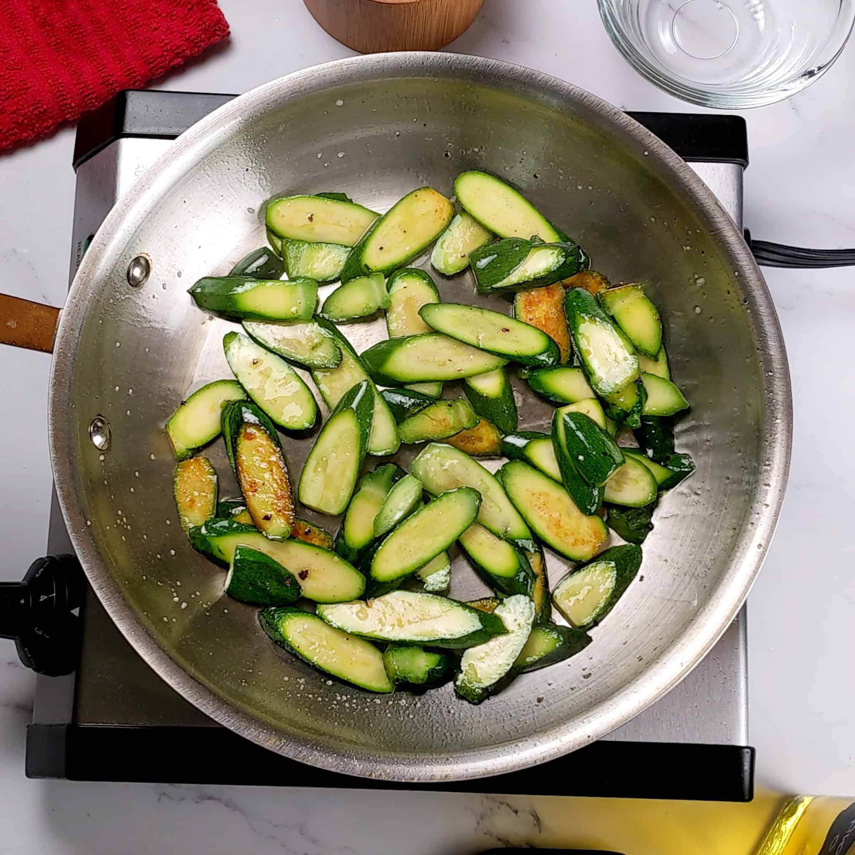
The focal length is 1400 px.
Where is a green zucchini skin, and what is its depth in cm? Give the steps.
Position in the image: (260, 580)
Endpoints: (231, 566), (299, 597)
Apparent size = sqrt((299 - 231)^2 + (597 - 566)^2) = 75 px
True size: about 2.9 cm
Distance = focal length * true size / apparent size = 1400 * 2.9 / 75 = 54.1 cm
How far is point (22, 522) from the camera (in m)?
0.609
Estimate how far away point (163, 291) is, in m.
0.579
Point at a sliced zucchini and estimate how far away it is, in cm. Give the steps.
Position in the image: (415, 620)
Endpoints: (317, 611), (504, 627)
Apparent size = sqrt((504 - 317)^2 + (627 - 611)^2) = 188 px
True size: about 7.3 cm
Distance = focal length * true size / apparent size = 1400 * 7.3 / 188 = 54.4 cm
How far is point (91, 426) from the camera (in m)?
0.547
